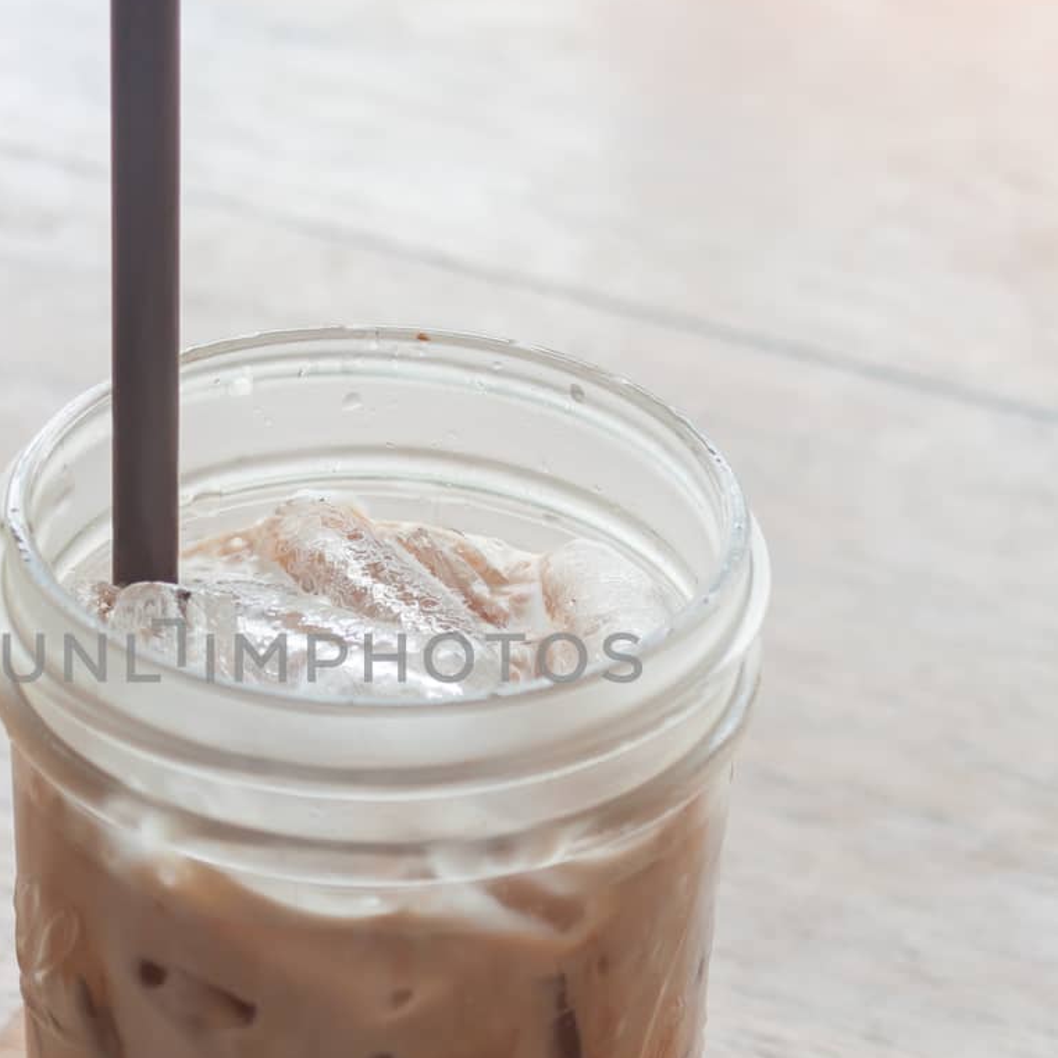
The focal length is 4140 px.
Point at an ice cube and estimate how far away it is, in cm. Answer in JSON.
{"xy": [360, 567], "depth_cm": 44.2}
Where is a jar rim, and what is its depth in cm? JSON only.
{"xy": [434, 353], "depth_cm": 46.2}
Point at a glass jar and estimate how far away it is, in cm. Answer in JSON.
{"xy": [369, 936], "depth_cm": 40.9}
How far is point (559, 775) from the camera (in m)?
0.406
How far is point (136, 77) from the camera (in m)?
0.398
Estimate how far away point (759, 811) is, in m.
0.592
